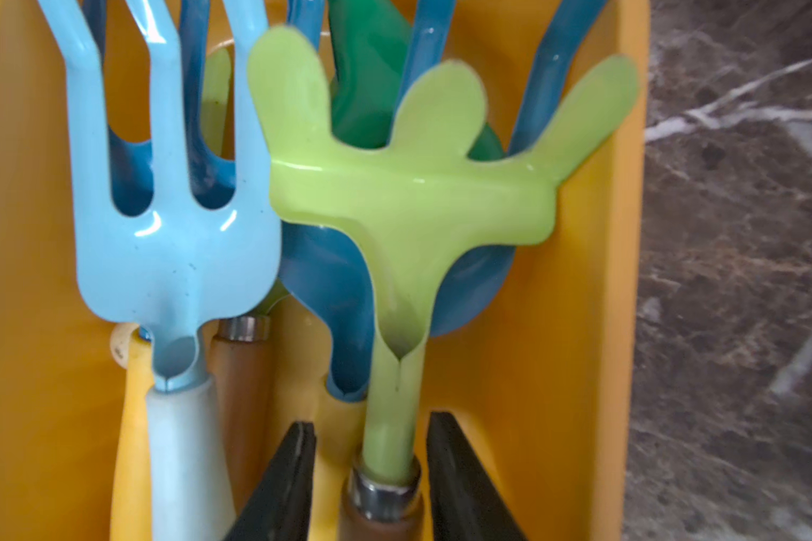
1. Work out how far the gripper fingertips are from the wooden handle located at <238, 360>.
The separation between the fingertips and the wooden handle located at <238, 360> measures 5.9 centimetres.
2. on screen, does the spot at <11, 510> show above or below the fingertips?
The spot at <11, 510> appears below the fingertips in the camera image.
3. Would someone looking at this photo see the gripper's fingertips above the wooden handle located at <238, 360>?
No.
